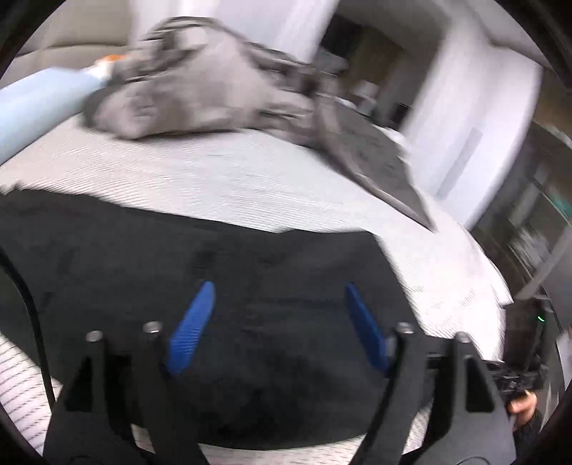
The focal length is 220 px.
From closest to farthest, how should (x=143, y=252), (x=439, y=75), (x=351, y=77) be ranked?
(x=143, y=252)
(x=439, y=75)
(x=351, y=77)

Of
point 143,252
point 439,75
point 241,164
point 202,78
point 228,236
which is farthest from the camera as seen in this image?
point 439,75

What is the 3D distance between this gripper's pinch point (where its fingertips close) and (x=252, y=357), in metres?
0.085

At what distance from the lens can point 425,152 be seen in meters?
2.041

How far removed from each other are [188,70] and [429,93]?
265.0 centimetres

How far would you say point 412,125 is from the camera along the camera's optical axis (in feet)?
6.667

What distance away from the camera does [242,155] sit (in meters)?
0.559

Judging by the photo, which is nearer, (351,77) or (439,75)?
(439,75)

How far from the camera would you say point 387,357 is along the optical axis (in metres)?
0.063

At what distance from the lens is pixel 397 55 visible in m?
3.138

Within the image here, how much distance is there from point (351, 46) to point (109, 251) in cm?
493.0

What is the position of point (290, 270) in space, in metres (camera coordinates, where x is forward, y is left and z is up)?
(0.279, -0.014, -0.055)

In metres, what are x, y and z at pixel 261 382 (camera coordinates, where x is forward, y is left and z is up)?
(0.149, 0.014, -0.128)

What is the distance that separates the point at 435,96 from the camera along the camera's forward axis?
171.7cm

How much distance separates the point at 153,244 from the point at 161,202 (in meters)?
0.115

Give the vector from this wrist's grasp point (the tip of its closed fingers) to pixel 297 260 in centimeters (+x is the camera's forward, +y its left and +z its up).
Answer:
(16.8, -2.6, -1.1)

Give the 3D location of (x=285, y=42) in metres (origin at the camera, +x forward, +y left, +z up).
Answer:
(1.312, -0.051, 1.475)

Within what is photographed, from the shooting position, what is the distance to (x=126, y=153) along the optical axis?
1.226 feet

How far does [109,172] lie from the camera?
31.4 cm

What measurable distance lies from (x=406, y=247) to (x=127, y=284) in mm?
611

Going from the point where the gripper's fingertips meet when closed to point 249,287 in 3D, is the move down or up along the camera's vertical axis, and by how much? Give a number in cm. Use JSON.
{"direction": "down", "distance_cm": 3.2}

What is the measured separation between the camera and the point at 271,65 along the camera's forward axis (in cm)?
70.2

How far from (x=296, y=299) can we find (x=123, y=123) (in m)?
0.527

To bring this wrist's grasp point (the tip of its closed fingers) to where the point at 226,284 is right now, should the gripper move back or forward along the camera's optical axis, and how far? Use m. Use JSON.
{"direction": "forward", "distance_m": 0.100}

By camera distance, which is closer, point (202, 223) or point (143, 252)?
point (143, 252)

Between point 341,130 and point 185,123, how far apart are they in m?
0.531
